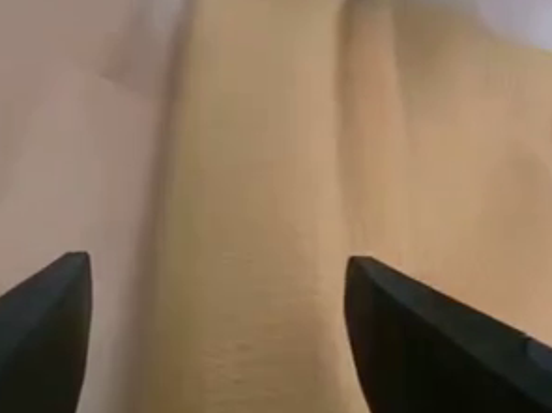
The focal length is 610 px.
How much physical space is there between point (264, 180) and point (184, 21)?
71 mm

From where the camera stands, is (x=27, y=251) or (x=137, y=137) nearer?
(x=27, y=251)

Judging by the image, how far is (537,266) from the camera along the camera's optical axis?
0.781 feet

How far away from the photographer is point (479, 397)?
74 mm

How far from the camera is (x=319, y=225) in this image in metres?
0.177

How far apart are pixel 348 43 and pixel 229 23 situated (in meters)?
0.058

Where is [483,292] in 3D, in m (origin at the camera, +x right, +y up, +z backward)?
(0.067, -0.028, -0.219)

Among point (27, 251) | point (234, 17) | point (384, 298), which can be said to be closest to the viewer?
point (384, 298)

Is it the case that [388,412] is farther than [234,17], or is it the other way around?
[234,17]

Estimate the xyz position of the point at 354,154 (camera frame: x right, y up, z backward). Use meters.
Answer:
(0.026, 0.018, -0.216)

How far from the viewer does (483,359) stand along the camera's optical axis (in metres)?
0.074

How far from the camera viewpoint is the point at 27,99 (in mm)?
158

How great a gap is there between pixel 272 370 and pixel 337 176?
6.9 centimetres

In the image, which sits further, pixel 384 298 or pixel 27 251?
pixel 27 251

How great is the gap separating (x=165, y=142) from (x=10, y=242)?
0.189ft

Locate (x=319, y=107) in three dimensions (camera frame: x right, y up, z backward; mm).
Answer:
(13, 33, -205)

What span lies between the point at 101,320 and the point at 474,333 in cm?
8.9

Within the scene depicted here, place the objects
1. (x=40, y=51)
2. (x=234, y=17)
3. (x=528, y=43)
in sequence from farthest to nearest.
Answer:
(x=528, y=43)
(x=234, y=17)
(x=40, y=51)

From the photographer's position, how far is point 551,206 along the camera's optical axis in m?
0.259

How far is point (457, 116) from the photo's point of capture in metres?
0.264

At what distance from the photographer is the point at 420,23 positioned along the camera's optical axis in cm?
28.7

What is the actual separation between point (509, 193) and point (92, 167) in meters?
0.167

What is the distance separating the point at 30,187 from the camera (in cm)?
14.7
